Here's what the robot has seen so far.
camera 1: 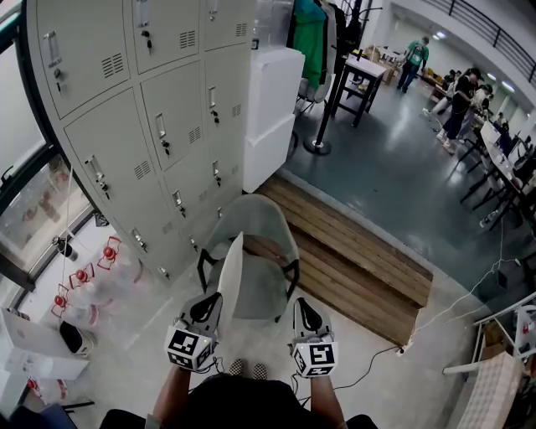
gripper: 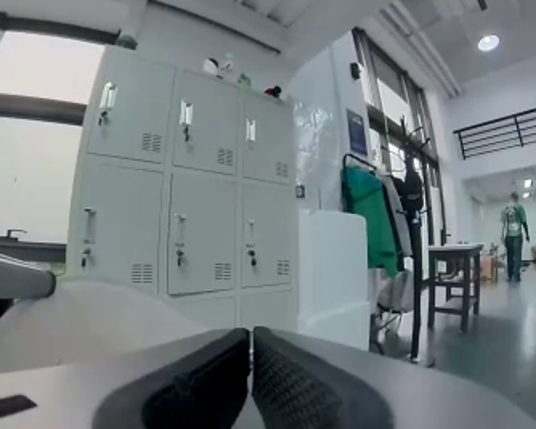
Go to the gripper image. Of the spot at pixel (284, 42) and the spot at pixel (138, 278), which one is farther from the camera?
Of the spot at pixel (138, 278) and the spot at pixel (284, 42), the one with the larger depth is the spot at pixel (284, 42).
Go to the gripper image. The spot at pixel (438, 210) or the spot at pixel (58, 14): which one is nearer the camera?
In the comparison between the spot at pixel (438, 210) and the spot at pixel (58, 14), the closer to the camera is the spot at pixel (58, 14).
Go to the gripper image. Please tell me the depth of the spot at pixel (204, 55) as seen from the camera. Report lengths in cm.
The depth of the spot at pixel (204, 55) is 141 centimeters.
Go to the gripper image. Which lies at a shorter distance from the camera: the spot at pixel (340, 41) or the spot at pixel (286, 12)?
Out of the spot at pixel (340, 41) and the spot at pixel (286, 12), closest to the camera is the spot at pixel (286, 12).
